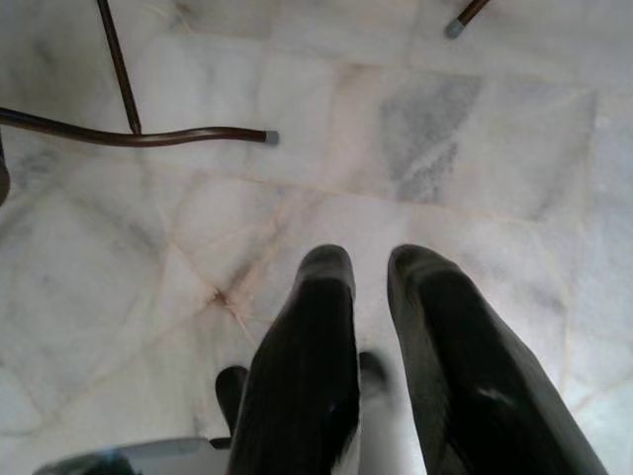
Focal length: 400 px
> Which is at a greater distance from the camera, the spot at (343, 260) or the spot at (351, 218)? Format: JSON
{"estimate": "spot at (351, 218)"}
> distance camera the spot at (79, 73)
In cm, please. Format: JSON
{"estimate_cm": 88.9}
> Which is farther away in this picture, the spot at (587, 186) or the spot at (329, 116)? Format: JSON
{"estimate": "spot at (329, 116)"}
